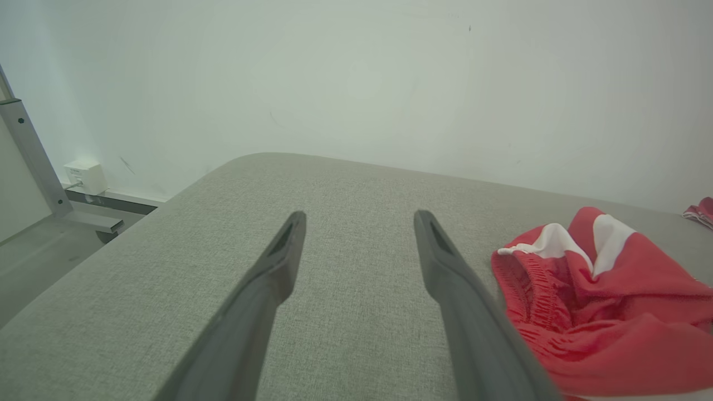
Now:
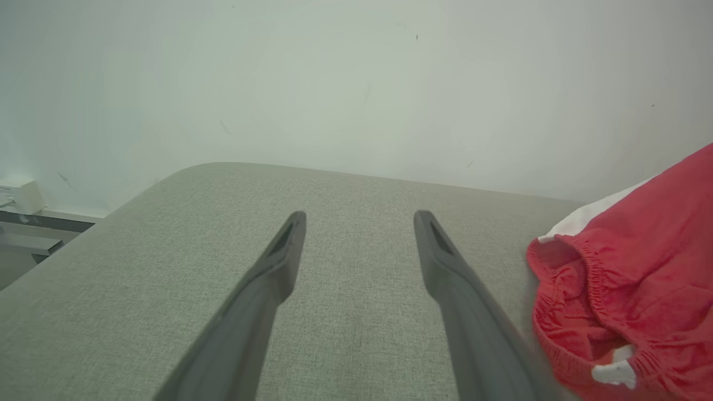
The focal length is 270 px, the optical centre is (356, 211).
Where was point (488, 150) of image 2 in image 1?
[540, 147]
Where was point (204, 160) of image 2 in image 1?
[252, 150]
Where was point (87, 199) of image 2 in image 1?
[145, 183]
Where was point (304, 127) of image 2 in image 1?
[349, 120]
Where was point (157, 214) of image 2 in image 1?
[218, 199]
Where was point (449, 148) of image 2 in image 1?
[497, 145]
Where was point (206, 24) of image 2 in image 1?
[262, 18]
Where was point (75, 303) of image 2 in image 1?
[152, 277]
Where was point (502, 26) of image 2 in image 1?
[564, 17]
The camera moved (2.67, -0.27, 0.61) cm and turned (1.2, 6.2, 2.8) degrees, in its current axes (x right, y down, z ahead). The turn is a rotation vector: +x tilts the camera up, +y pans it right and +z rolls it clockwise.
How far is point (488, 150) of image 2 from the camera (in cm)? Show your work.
Same point in image 1: (540, 147)
Lens distortion: small
Without the rotation = (540, 147) rotated by (-1.2, -6.2, -2.8) degrees = (496, 149)
Parallax in x = 496 - 488 = 8 px, too small to triangulate
Depth ≈ 63.0 cm
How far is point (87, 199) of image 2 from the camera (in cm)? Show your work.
Same point in image 1: (145, 183)
Lens distortion: too large to triangulate
Depth ≈ 69.9 cm
